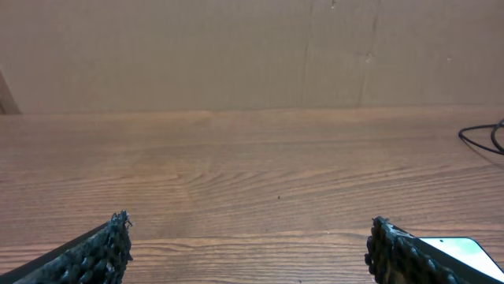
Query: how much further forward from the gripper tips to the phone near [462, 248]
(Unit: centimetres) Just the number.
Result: 12.4
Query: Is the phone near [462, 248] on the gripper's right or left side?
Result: right
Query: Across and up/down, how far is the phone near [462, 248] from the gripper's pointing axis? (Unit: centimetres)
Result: 22.6 to the right, then 15.0 down
